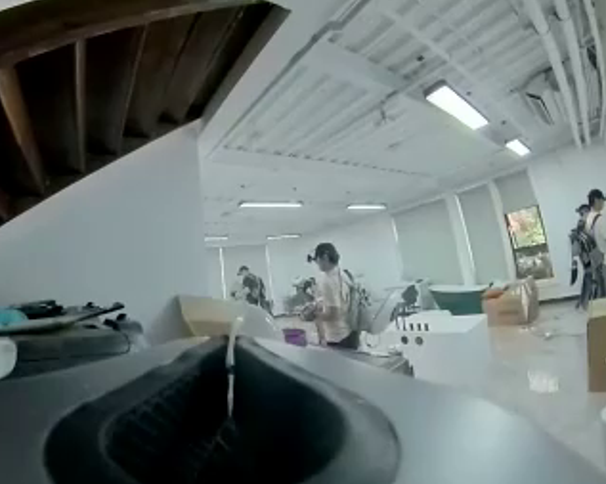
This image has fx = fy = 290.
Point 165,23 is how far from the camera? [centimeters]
88.2 cm, roughly.

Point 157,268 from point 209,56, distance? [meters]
Looks like 1.399 m.

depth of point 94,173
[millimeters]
Looks like 1517 mm.

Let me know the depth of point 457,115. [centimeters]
About 228.7 cm from the camera.

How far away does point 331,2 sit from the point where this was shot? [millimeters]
That's 1099 mm.

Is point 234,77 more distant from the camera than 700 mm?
yep

